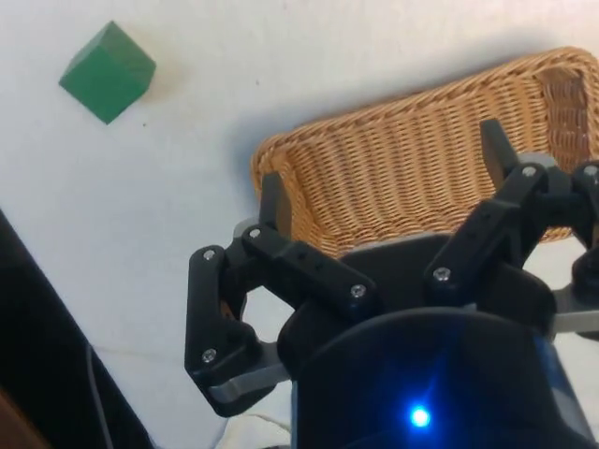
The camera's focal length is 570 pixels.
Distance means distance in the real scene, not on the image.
- Any idea how far the spot at pixel x=437, y=26 is from the spot at pixel x=136, y=70?
- Around 0.249 meters, point to point.
- how far away is the spot at pixel x=562, y=143 from the camera in this shot
- Looks like 0.528 meters.
- which is deeper the spot at pixel x=437, y=26 or the spot at pixel x=275, y=311
- The spot at pixel x=275, y=311 is more distant.
- The spot at pixel x=214, y=74: less than 0.2 meters from camera? (yes/no)
- no
- Which would the camera see as farther away: the spot at pixel x=94, y=283 or the spot at pixel x=572, y=65?
- The spot at pixel x=94, y=283.
